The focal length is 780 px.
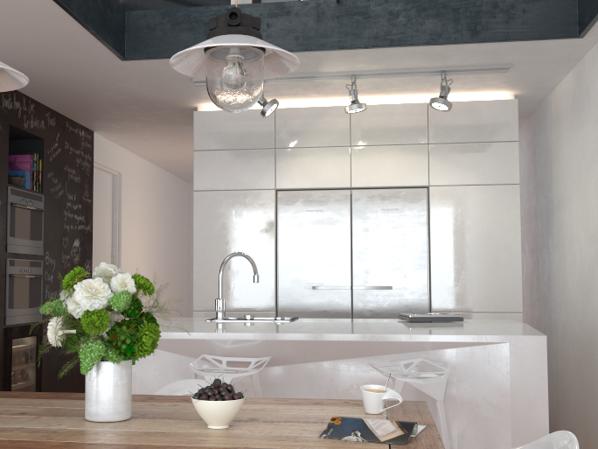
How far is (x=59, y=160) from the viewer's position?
6.20m

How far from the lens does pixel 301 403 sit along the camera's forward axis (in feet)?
8.19

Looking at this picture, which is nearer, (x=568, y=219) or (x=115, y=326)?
(x=115, y=326)

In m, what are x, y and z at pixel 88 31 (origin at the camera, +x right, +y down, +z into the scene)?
(-1.16, -1.06, 4.24)

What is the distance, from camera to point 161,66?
4929mm

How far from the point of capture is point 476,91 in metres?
5.74

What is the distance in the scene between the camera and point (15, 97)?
5438 mm

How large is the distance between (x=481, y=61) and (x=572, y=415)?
2409 mm

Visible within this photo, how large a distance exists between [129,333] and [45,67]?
331cm

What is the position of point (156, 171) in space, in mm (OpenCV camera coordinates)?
(-1684, -629, 9050)

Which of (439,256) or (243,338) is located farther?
(439,256)

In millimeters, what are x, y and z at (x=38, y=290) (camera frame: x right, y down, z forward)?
(-1974, 496, 5748)

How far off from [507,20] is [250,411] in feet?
10.2

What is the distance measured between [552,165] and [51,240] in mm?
3848

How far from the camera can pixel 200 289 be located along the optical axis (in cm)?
584

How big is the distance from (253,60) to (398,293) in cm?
377

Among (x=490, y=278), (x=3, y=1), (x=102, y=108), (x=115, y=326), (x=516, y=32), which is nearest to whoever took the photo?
(x=115, y=326)

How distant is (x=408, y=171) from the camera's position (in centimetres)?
575

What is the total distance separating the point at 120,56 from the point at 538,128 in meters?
3.39

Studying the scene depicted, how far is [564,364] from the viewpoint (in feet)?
18.0

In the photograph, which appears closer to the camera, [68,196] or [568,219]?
[568,219]

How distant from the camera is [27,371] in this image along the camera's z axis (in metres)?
5.55

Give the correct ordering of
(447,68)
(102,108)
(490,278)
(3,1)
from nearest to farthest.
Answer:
1. (3,1)
2. (447,68)
3. (490,278)
4. (102,108)
